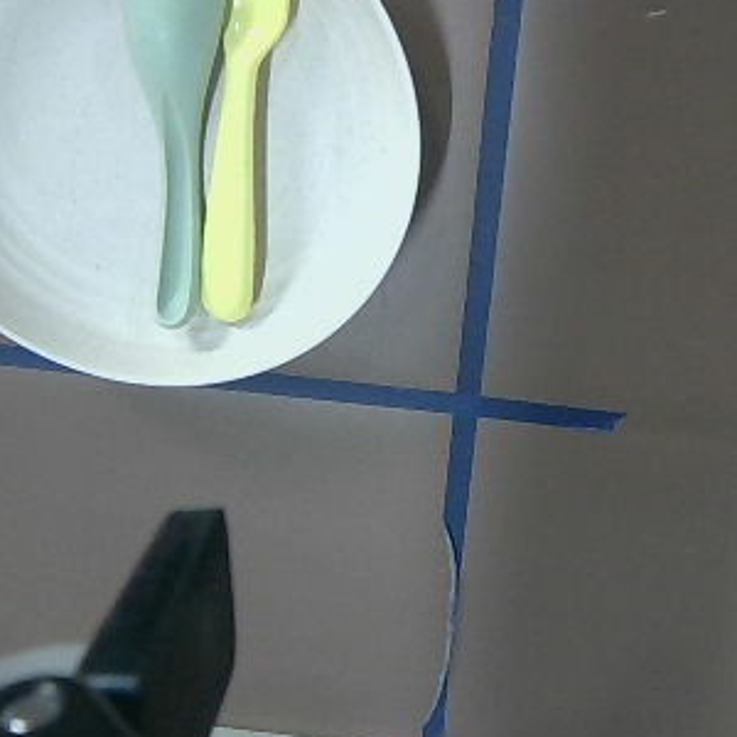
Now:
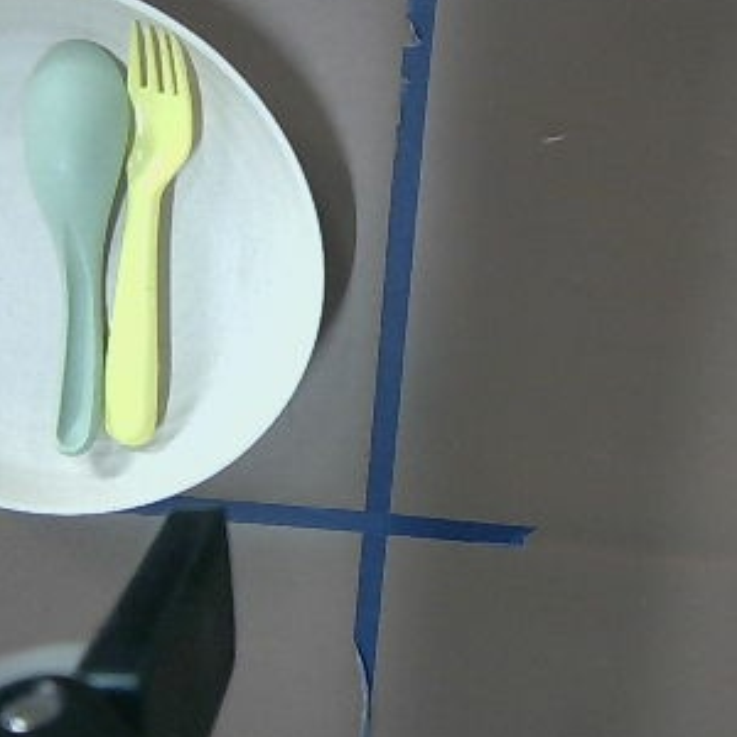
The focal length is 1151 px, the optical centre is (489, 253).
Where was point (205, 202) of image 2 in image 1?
[301, 77]
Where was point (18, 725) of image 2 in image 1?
on the gripper
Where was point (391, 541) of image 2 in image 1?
[482, 423]
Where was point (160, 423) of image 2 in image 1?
[256, 300]
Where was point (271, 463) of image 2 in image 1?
[364, 342]
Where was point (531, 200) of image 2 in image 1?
[632, 77]
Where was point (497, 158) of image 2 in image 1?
[597, 33]
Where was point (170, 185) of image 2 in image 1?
[267, 59]
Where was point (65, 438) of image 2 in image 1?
[164, 312]
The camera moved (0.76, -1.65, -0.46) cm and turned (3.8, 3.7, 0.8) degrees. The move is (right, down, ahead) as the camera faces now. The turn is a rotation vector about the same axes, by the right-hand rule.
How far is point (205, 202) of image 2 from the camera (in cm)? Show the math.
Match in image 1: (301, 77)
Lens distortion: small
With the camera's turn undone = (301, 77) rotated by (-3.8, -3.7, -0.8) degrees = (224, 156)
Shift in y = 156 - 202 = -46 px
Pixels from centre = 156 - 253 = -97 px
Depth = (focal length * move down - pixels from centre * move ahead) / shift = (1151 * (-1.65) - (-97) * (-0.46)) / (-46) = (-1899.15 - 44.62) / (-46) = -1943.77 / (-46) = 42.3 cm
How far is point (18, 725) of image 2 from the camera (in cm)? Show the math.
Match in image 1: it moves with the camera, so can't triangulate
Depth: about 9.6 cm
